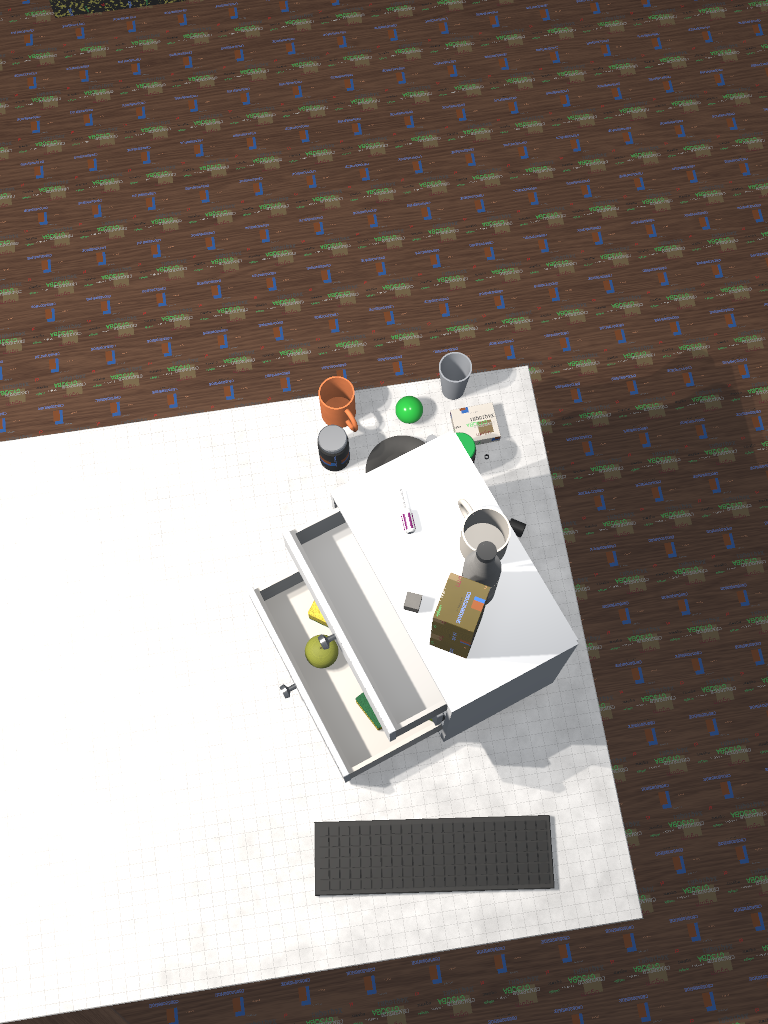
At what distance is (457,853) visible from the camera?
2289 mm

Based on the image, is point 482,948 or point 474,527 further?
point 482,948

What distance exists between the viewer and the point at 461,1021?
9.546ft

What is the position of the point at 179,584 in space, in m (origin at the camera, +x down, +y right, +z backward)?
(0.142, -0.402, -2.466)

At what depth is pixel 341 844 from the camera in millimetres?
2293

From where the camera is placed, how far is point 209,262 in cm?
353.3

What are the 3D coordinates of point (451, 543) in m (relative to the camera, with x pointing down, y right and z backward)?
(0.053, 0.114, -2.122)

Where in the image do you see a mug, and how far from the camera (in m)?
(338,402), 2.580 m

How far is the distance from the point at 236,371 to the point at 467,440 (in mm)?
1168

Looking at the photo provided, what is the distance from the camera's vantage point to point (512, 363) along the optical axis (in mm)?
3429

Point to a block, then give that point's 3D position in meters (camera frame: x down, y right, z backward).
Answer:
[412,602], at (0.149, 0.047, -2.065)

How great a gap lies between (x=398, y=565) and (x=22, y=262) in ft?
6.356

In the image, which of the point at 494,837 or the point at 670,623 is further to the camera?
the point at 670,623

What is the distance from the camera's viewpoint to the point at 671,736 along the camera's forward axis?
10.205 feet

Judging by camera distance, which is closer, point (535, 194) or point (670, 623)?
point (670, 623)

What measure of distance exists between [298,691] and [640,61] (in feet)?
7.737

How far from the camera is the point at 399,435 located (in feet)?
8.351

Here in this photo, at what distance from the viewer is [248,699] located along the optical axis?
2.394m

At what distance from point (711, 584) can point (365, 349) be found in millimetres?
1116
